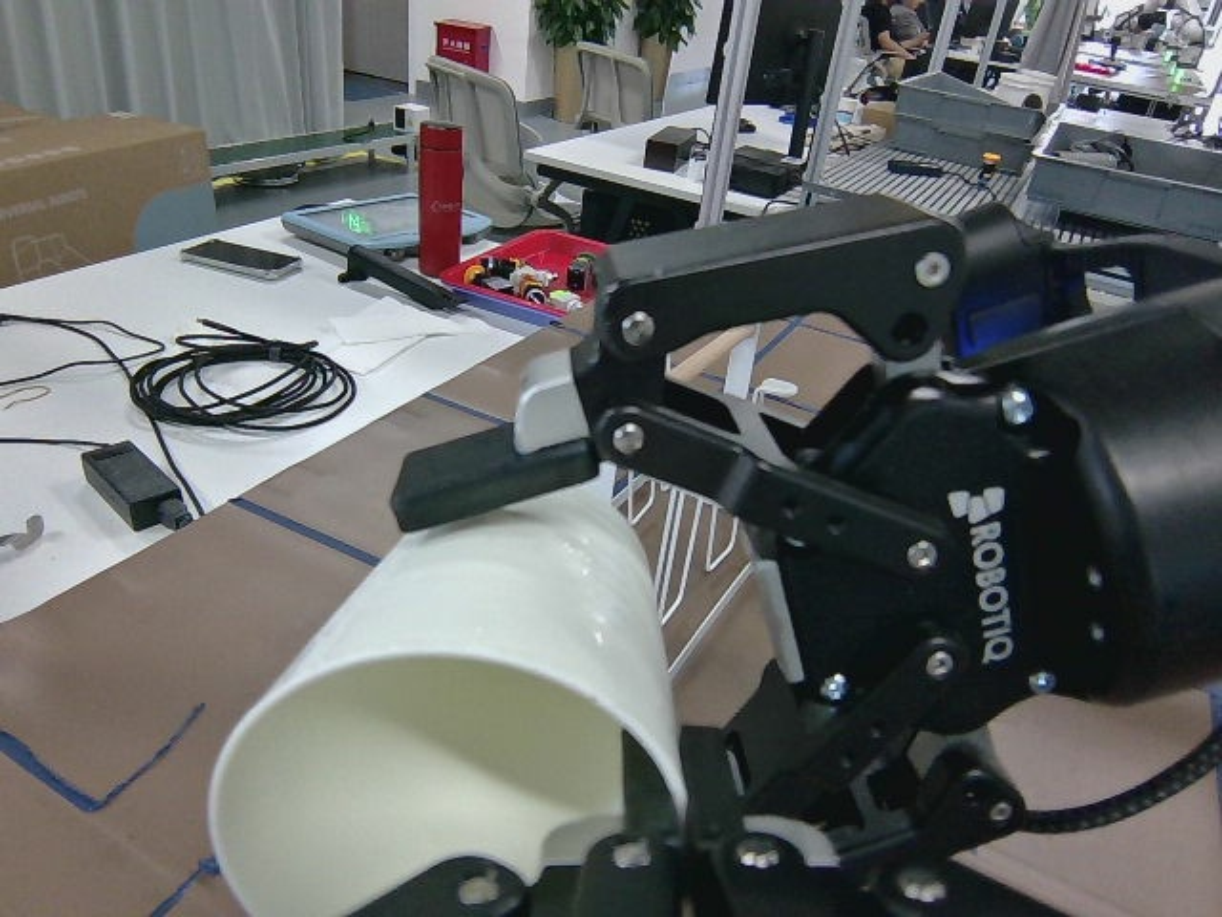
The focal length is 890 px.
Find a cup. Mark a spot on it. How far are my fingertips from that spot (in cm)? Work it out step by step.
Where the fingertips would meet: pixel (684, 780), depth ≈ 16.0 cm
Cup: pixel (451, 721), depth ≈ 19.8 cm
Forward = object depth − fingertip depth = 19.8 − 16.0 = 3.8 cm
Right of the fingertips ≈ -4.9 cm
Down from the fingertips ≈ 0.0 cm
Straight-line distance = √(forward² + right² + down²) = √(3.8² + (-4.9)² + 0.0²) = 6.2 cm
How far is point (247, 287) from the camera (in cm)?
125.1
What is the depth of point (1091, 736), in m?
0.591
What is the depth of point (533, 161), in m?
2.218
